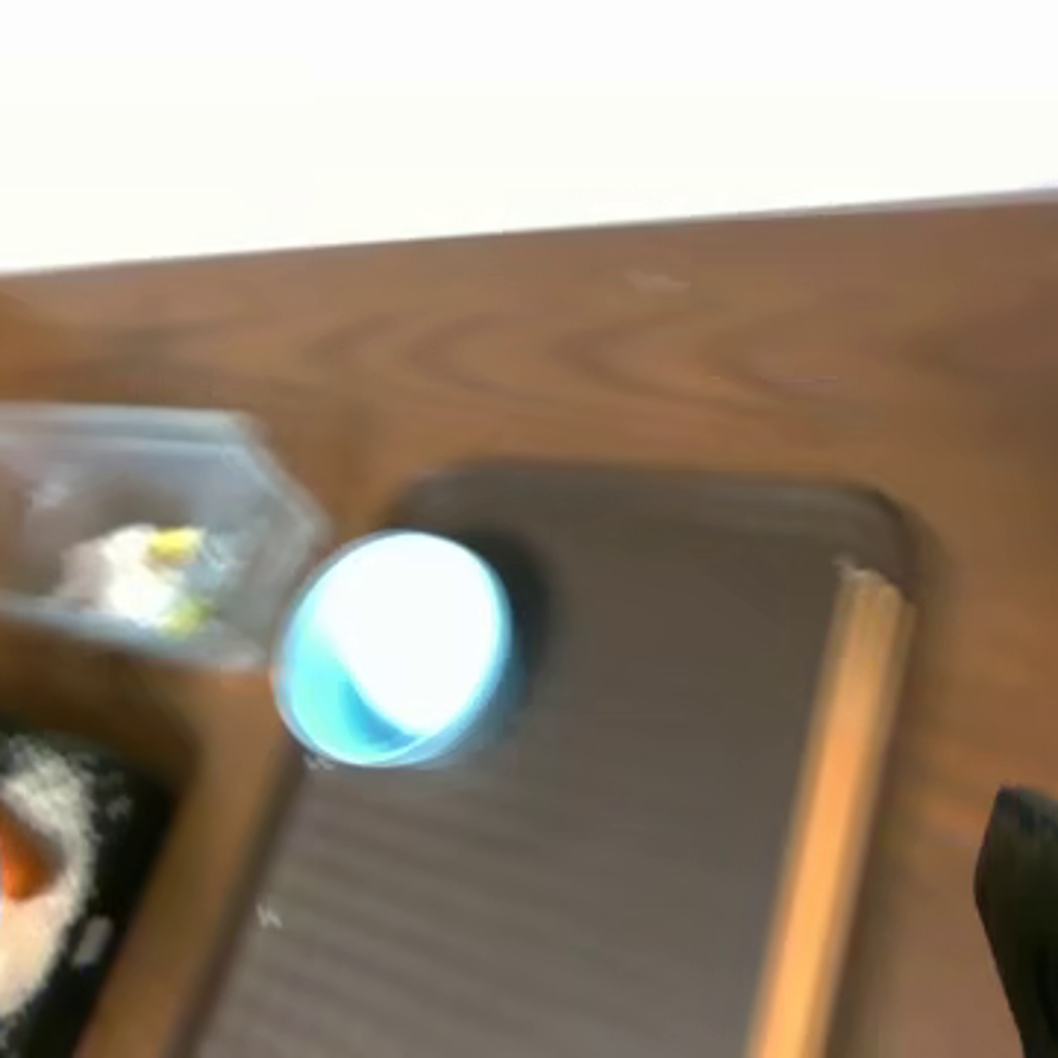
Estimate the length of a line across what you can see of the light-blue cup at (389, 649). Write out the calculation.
Actual span ~ 12.2 cm
Edges: (280, 649), (512, 649)
Span in pixels = 512 - 280 = 232 px
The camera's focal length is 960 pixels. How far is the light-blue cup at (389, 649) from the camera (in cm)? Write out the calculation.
Distance from the camera = focal length * actual span / span in pixels = 960 * 12.2 / 232 = 50.5 cm
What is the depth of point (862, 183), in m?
0.527
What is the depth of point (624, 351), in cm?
56.2
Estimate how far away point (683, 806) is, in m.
0.422
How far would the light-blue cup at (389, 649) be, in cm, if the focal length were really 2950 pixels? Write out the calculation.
Distance from the camera = focal length * actual span / span in pixels = 2950 * 12.2 / 232 = 155.1 cm
